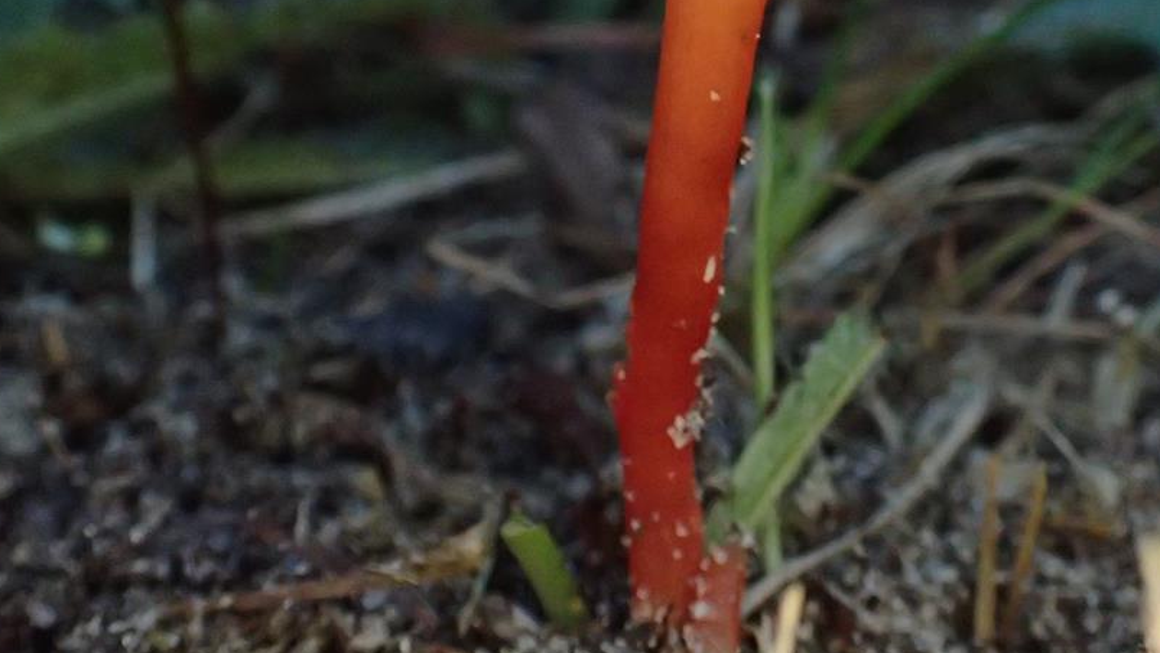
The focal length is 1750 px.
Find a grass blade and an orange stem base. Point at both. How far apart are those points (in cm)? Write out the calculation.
Grass blade: pixel (766, 289), depth ~ 8.4 cm
Orange stem base: pixel (684, 279), depth ~ 7.5 cm
Gap across the image ~ 0.4 cm
Depth gap = 8.4 - 7.5 = 0.9 cm
Straight-line distance = sqrt(gap across the image**2 + depth gap**2) = sqrt(0.4**2 + 0.9**2) = 1.0 cm
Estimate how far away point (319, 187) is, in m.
0.11
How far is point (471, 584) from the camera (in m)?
0.08
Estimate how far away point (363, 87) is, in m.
0.12
